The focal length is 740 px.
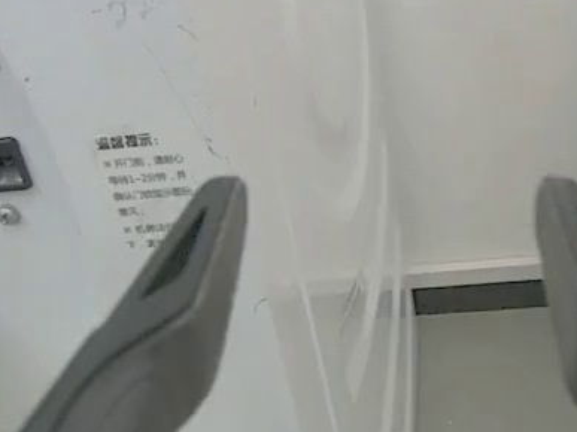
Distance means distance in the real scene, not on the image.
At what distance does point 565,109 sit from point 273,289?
565 millimetres

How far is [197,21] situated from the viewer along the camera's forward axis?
9.56 inches

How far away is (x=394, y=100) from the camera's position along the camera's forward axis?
2.601ft

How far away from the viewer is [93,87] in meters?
0.255

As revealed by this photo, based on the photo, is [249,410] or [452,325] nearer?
[249,410]

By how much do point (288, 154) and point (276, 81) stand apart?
0.035m

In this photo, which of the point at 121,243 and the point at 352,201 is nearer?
the point at 121,243

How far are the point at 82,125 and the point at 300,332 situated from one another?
0.452ft

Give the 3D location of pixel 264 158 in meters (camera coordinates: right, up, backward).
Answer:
(-0.009, 0.024, -0.299)

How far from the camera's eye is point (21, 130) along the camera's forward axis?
11.52 inches

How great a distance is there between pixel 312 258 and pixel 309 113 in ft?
0.266

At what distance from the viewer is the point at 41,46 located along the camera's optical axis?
25.1 cm

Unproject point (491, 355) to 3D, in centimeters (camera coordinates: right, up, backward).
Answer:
(23.6, -16.1, -84.3)

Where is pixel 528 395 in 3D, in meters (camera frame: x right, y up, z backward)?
(0.258, -0.192, -0.778)

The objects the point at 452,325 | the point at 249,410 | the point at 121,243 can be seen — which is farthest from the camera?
the point at 452,325

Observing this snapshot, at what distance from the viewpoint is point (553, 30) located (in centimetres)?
71.7

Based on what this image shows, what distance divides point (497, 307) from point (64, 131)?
73.7 centimetres

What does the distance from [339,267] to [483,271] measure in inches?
19.01

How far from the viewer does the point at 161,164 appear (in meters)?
0.266

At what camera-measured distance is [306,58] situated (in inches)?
15.81

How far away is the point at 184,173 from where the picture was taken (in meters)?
0.266

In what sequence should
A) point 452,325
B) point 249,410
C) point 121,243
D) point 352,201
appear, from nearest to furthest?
point 121,243, point 249,410, point 352,201, point 452,325

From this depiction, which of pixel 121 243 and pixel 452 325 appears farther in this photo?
pixel 452 325
